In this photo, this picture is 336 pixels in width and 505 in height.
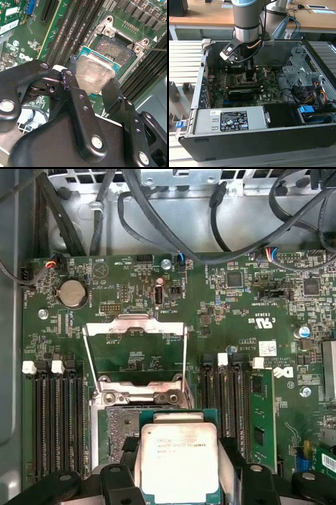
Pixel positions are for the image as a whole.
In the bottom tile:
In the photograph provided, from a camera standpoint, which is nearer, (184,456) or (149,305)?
(184,456)

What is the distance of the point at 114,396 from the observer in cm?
19.8

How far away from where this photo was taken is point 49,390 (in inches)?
7.95

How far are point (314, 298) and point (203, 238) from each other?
9.8 cm

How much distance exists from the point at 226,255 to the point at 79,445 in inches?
6.94

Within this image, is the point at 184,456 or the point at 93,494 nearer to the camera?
the point at 93,494

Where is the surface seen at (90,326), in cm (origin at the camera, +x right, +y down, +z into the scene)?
(-5.9, -0.8, 20.8)

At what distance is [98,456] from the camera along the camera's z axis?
0.200 metres

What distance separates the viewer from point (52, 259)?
0.634ft

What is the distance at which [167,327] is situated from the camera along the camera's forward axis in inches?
8.21

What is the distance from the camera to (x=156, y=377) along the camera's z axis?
20.6cm

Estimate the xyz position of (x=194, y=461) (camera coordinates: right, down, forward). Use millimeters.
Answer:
(14, 68, 152)

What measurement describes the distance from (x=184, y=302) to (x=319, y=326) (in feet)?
0.338

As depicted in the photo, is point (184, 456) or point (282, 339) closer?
point (184, 456)

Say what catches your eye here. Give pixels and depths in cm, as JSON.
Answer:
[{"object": "cpu cover", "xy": [135, 325], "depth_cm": 20.8}]

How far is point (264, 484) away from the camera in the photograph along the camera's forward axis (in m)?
0.099

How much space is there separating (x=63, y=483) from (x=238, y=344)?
5.88 inches

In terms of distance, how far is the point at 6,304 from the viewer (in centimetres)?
19.2
